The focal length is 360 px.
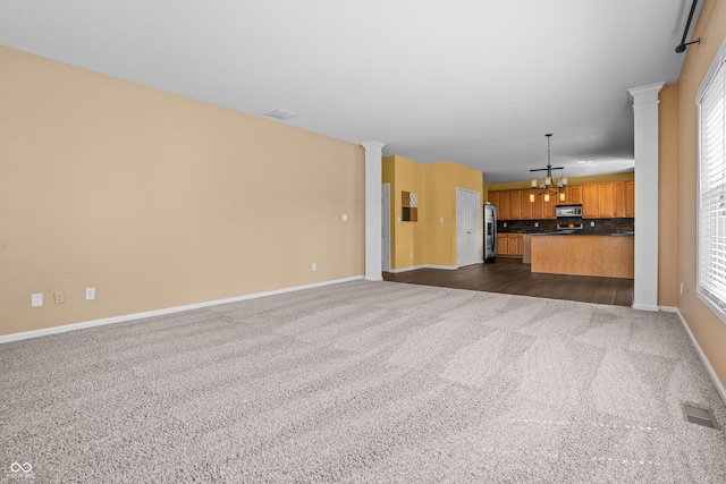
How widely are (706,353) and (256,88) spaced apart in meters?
4.75

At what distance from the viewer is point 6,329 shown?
3.19 meters

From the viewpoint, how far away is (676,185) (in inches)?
157

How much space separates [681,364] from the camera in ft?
8.44

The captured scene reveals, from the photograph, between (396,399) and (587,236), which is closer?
(396,399)

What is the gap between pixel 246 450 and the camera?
5.24ft

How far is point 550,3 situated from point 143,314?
4804 mm

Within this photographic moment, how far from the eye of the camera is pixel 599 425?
179cm

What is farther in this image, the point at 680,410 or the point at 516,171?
the point at 516,171

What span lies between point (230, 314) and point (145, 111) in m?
2.48

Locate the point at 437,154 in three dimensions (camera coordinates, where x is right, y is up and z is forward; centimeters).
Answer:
(157, 184, 760)

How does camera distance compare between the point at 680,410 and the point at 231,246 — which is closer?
the point at 680,410

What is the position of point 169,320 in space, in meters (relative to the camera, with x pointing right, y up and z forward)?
(-2.10, -0.85, 3.91)

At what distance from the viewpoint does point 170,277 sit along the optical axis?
4.28 meters

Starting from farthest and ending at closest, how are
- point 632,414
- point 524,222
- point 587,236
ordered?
1. point 524,222
2. point 587,236
3. point 632,414

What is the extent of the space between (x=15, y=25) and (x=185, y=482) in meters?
3.68

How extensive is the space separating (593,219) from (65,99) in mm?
11988

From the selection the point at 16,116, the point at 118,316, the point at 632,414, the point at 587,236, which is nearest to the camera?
the point at 632,414

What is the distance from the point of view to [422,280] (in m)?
6.68

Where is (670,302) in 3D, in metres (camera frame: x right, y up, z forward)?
(3.53, -0.69, 4.13)

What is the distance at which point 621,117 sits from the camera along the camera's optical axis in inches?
206

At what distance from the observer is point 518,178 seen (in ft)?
36.0

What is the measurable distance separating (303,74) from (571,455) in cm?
381
